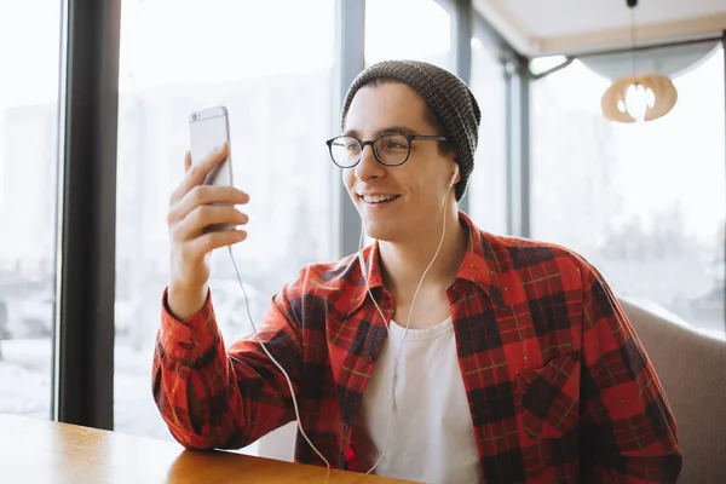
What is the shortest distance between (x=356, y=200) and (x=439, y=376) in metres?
0.37

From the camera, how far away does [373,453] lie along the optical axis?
3.82 ft

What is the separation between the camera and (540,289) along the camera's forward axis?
1179 millimetres

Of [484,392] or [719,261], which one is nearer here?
[484,392]

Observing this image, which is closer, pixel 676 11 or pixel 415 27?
pixel 415 27

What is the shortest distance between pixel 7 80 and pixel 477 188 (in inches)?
131

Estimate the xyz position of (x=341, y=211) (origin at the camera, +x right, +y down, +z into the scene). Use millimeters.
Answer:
(-84, -122, 2518)

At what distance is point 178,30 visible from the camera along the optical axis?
1.86 m

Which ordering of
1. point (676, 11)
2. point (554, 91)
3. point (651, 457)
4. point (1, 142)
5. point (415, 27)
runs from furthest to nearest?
point (554, 91)
point (676, 11)
point (415, 27)
point (1, 142)
point (651, 457)

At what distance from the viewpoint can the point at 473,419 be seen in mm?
1104

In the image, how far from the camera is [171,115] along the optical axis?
6.04 ft

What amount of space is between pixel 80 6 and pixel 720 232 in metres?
4.47

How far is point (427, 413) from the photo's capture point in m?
1.14

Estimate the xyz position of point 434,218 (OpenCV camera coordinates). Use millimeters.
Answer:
(142, -46, 1254)

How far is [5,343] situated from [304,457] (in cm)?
69

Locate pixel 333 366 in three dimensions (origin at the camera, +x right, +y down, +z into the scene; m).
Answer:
(-0.06, 0.24, 1.21)

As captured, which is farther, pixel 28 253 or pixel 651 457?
pixel 28 253

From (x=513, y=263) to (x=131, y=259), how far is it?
1004mm

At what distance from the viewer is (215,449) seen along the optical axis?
0.98 metres

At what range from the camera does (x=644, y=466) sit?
1081mm

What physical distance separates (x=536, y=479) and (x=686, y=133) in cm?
420

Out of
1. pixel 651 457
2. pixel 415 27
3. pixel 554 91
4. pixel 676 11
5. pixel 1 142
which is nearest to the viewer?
pixel 651 457

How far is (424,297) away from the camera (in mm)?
1249
